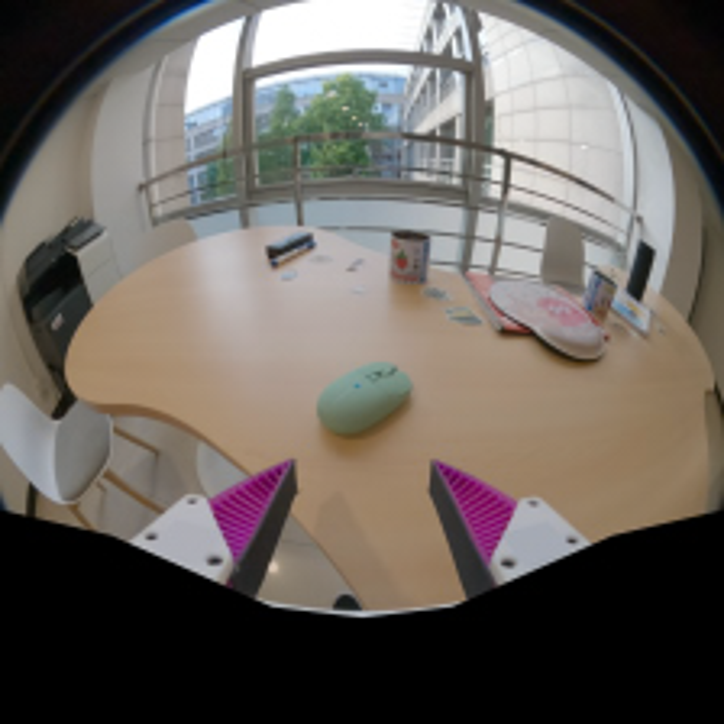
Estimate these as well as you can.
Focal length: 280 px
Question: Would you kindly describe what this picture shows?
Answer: A gripper with two fingers faces a curved light wooden table holding a green computer mouse, a decorated can and other small items, with large windows, a railing, trees and buildings behind.

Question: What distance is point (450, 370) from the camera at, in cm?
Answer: 32.3

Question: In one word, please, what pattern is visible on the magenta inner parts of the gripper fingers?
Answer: Ridges

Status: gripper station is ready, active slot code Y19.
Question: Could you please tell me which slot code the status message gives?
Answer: The active slot code is Y19.

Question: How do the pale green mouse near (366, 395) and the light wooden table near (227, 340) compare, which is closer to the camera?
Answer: pale green mouse

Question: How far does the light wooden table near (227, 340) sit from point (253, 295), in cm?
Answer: 13.2

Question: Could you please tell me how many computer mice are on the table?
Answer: There is one computer mouse on the table.

